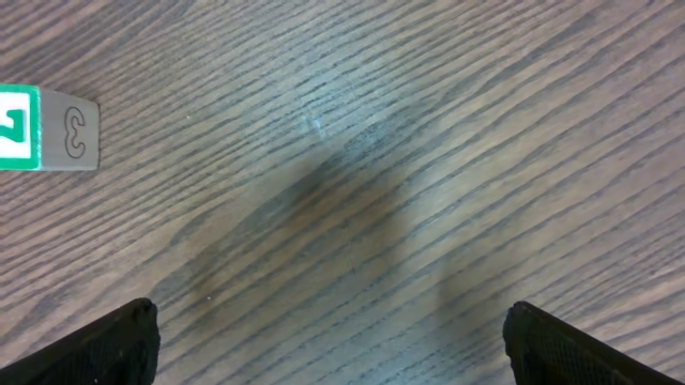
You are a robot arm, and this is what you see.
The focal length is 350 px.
Figure out the distance from the fingertips to the green-marked cube at pixel column 48, row 127. (Unit: inches)
4.9
